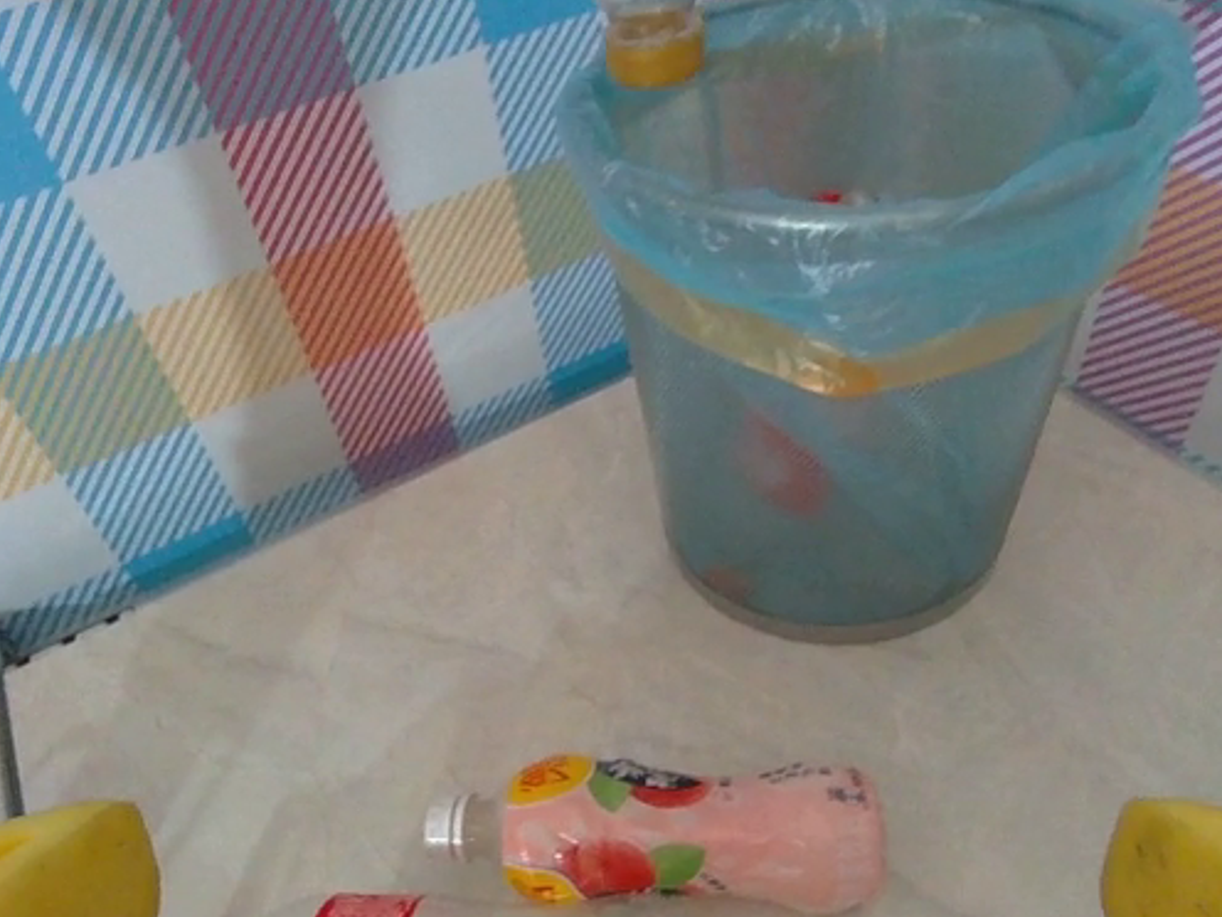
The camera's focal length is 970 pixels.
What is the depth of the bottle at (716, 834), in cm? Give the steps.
Physical span ≈ 20.6 cm
Edges: (424, 821), (882, 842)
Span in the image = √((882 - 424)² + (842 - 821)²) = 458 px
Distance = focal length · physical span / span in the image = 970 · 20.6 / 458 = 43.6 cm
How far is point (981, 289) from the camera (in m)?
0.360
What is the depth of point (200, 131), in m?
0.554
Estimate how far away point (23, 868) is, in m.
0.075
